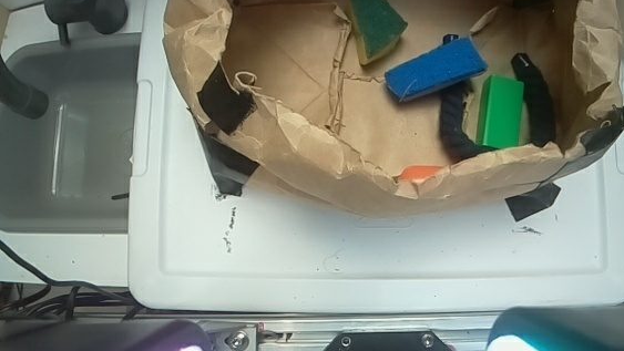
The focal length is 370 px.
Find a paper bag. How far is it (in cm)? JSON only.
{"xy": [272, 81], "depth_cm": 29.5}
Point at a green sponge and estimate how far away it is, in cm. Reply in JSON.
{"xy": [378, 26], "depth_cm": 27.3}
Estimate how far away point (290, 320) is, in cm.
28.1
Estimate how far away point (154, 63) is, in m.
0.31
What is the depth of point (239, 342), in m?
0.28
